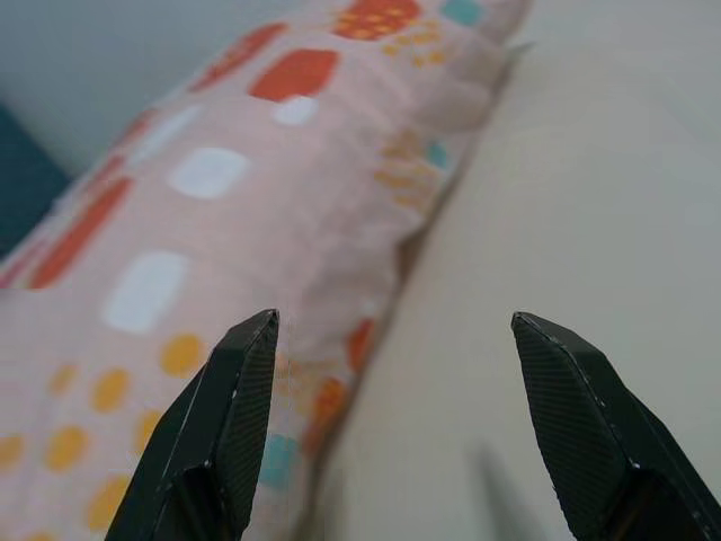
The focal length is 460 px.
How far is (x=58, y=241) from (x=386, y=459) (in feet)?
0.646

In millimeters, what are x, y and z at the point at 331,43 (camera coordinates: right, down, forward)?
(-17, -138, 285)

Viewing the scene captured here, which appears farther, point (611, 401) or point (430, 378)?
point (430, 378)

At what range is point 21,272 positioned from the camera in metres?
0.241

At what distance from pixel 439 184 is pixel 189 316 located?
18.3cm

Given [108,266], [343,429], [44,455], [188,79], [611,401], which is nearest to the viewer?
[611,401]

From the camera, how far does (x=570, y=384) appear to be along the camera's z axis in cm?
8.3

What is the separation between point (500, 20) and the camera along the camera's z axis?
1.140 ft

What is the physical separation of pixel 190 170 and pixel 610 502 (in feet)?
0.692

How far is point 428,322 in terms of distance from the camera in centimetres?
26.1

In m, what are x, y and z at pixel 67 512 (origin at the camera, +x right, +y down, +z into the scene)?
(-0.086, 0.072, 0.138)

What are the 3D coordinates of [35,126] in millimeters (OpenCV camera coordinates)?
(-639, -278, 916)

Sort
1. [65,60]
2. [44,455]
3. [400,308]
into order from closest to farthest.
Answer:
[44,455]
[400,308]
[65,60]

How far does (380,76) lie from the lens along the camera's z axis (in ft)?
0.880

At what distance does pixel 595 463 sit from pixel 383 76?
242 mm

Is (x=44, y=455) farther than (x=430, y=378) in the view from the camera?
No

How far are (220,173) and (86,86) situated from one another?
0.846m

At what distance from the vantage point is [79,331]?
176mm

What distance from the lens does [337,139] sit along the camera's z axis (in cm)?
23.6

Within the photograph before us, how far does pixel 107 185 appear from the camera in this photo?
26.1 centimetres

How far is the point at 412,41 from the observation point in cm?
28.8

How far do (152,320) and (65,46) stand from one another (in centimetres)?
90.4

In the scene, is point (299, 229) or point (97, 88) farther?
point (97, 88)
